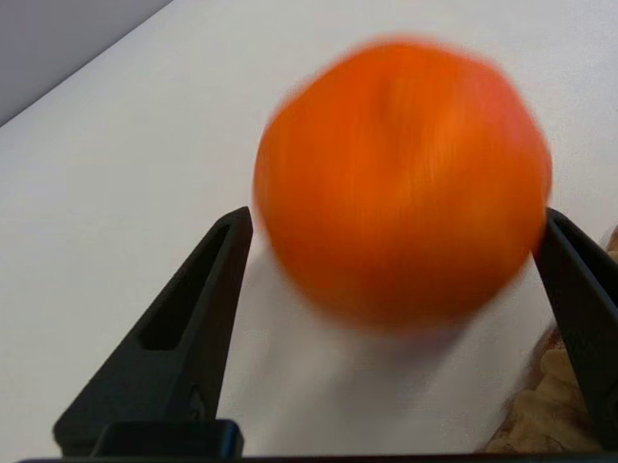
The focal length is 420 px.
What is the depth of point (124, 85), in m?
0.177
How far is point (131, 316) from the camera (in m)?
0.144
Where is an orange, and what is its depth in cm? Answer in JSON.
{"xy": [400, 187], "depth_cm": 7.7}
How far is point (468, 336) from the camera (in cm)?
14.0
